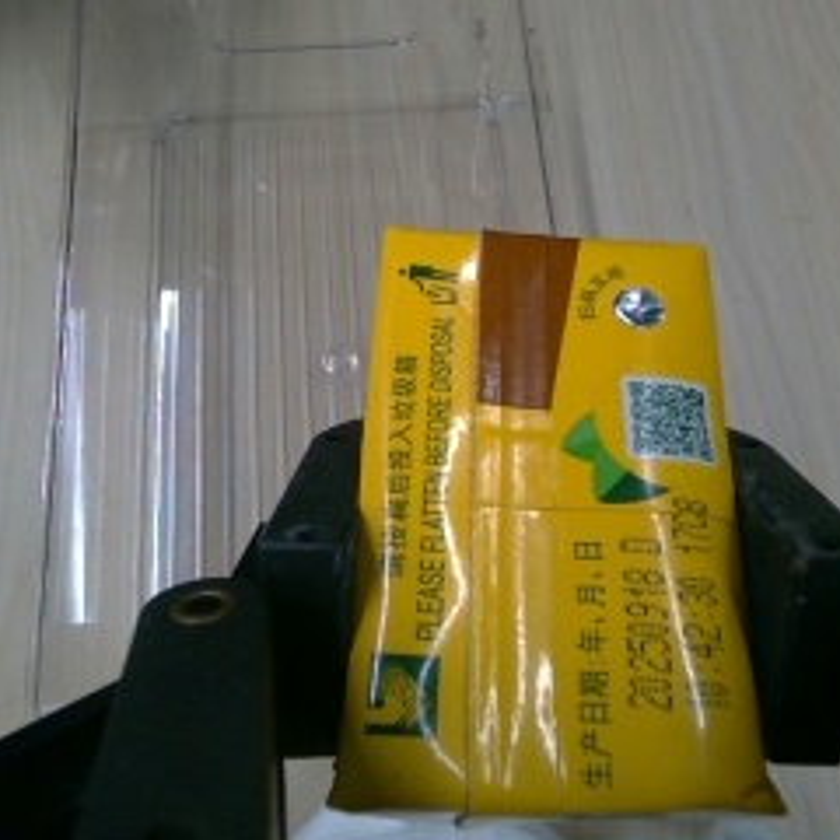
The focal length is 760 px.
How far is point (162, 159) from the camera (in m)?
0.334
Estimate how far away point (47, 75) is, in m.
0.345
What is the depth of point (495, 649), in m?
0.074
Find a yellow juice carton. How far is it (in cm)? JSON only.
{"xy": [547, 694], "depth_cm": 7.2}
